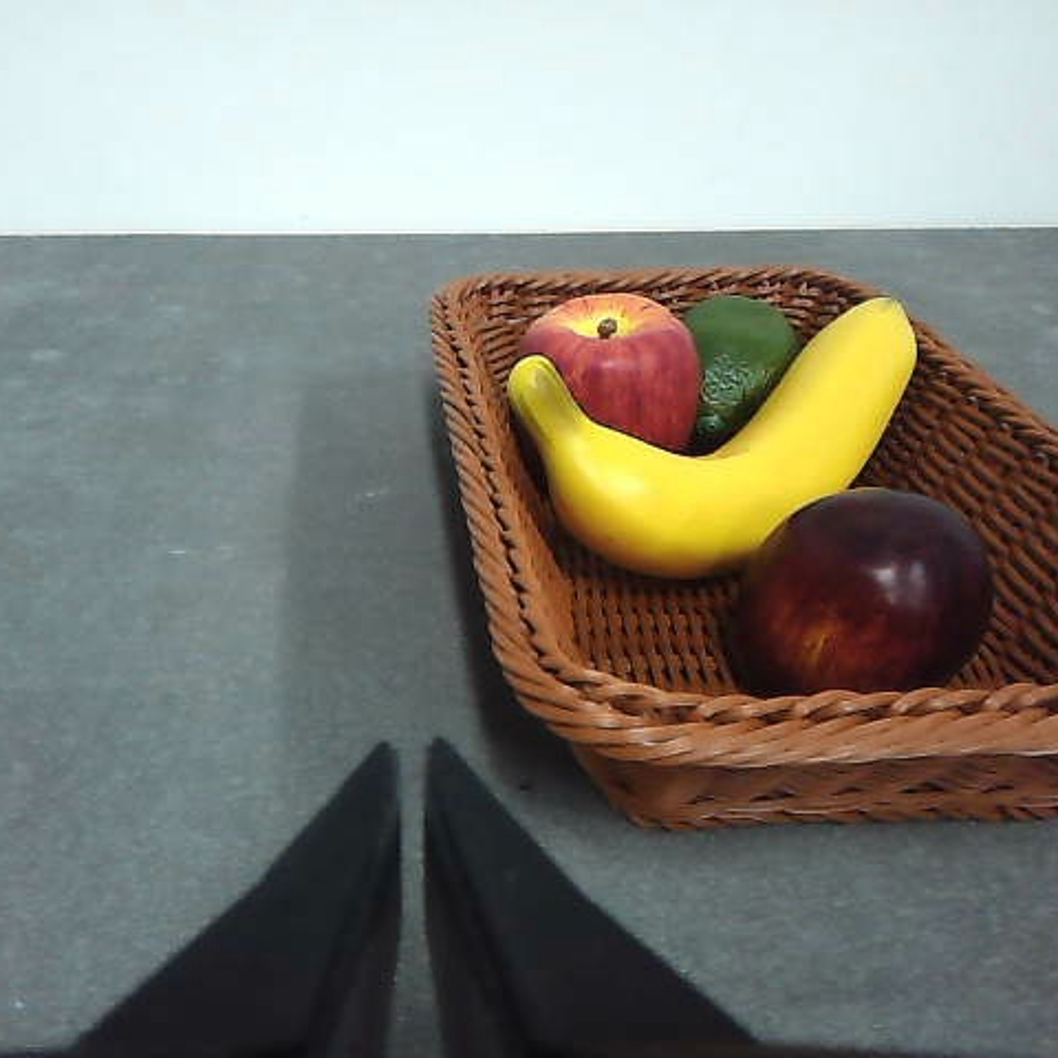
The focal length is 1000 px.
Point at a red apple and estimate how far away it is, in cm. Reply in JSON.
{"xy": [618, 362], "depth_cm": 34.2}
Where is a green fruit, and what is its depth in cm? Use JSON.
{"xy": [743, 353], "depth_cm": 38.5}
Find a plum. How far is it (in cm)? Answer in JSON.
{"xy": [862, 594], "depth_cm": 25.5}
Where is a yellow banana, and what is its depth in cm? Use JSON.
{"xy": [715, 463], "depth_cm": 32.1}
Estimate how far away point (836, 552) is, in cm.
26.4
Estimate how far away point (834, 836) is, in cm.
26.2
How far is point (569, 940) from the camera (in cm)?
7.8
